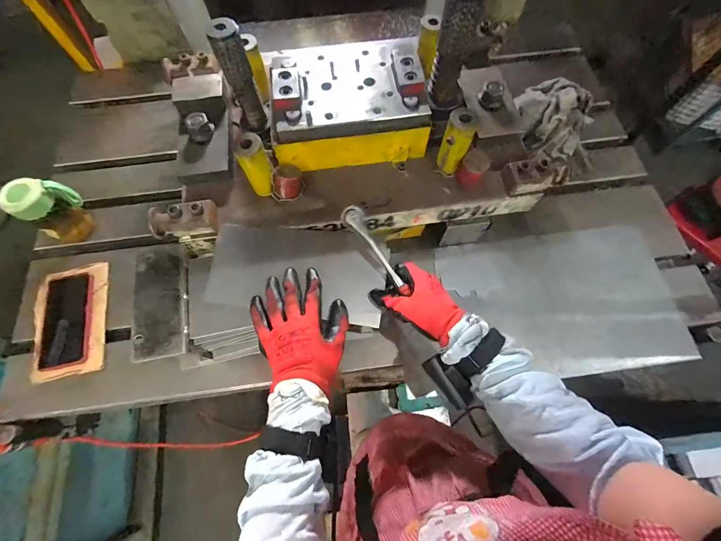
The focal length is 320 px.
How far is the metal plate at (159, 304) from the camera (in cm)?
46.0
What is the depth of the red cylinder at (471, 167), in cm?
49.1
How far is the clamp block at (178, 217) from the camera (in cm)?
47.3
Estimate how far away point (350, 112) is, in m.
0.470
